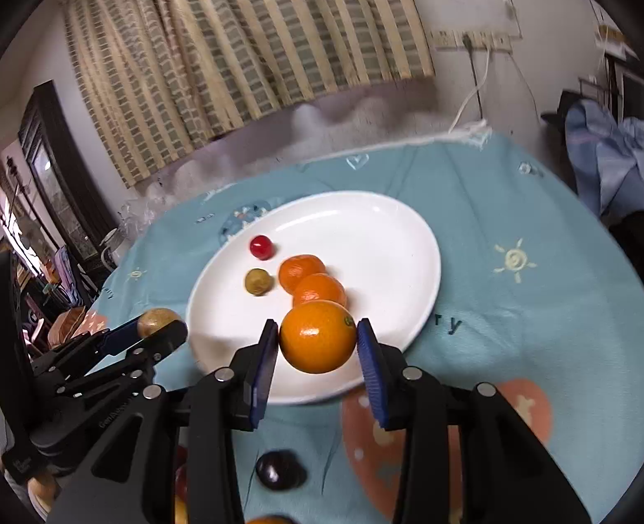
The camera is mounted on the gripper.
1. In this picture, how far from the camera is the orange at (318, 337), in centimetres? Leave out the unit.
11
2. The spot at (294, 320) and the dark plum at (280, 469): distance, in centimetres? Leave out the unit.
11
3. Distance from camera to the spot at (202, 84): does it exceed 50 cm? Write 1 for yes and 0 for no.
1
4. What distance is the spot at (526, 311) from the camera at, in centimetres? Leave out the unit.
15
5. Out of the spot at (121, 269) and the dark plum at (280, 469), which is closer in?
dark plum at (280, 469)
